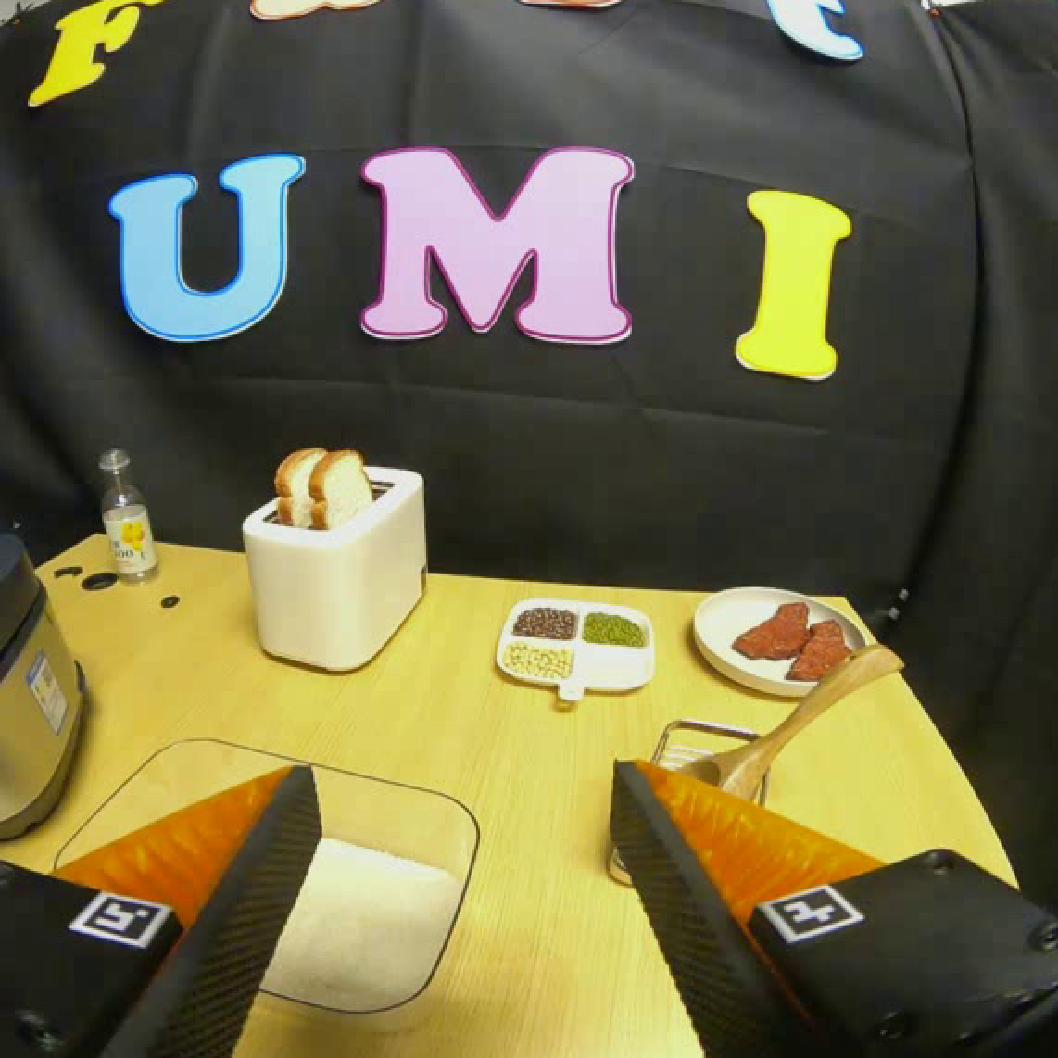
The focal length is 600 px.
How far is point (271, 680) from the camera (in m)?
0.53
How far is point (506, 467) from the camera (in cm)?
81.4
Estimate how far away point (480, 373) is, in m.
0.77
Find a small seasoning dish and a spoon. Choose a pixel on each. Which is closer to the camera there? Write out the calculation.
Small seasoning dish: pixel (579, 643), depth ≈ 59.2 cm
Spoon: pixel (734, 769), depth ≈ 29.1 cm
Compare the depths: 29.1 < 59.2
Answer: spoon
